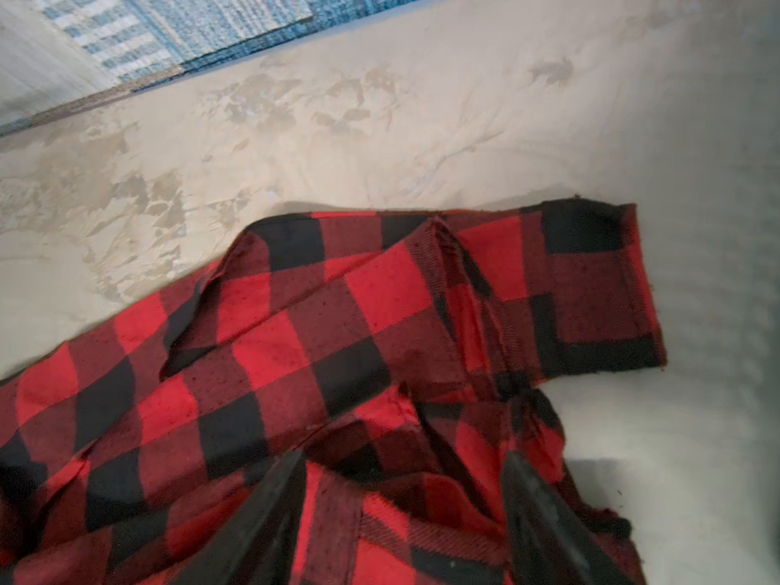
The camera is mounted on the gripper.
Query: Measured only along the gripper's pointing direction, how far away from the fingertips is the cuff at (x=599, y=288)?
A: 7 centimetres
B: 13 centimetres
C: 2 centimetres
D: 3 centimetres
Result: A: 7 centimetres
Query: I need to center on the cuff at (x=599, y=288). Shift left or right?
A: left
B: right
Result: B: right
